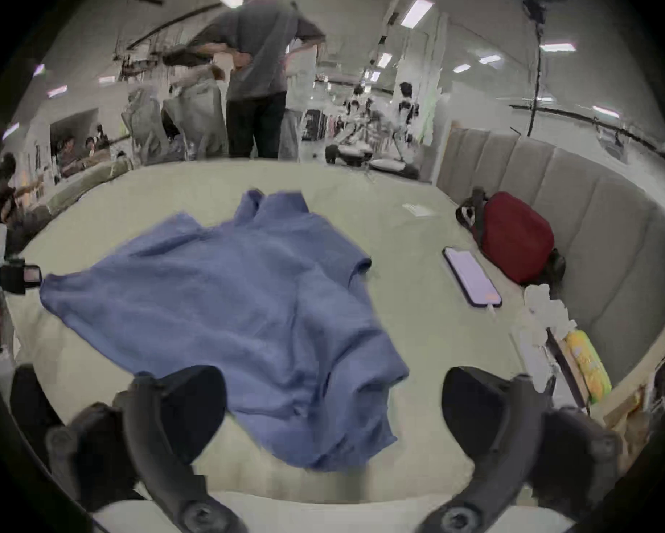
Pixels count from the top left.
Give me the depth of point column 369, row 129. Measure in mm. Roughly 3179 millimeters.
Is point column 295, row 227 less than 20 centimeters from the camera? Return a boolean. False
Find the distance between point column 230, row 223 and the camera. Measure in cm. Estimated at 36.0 centimeters.
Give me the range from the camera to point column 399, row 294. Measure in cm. 28.6 centimeters, roughly.
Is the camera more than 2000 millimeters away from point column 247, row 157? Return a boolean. False
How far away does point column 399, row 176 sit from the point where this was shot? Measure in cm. Point column 399, row 176 sits about 256.0 centimeters away.
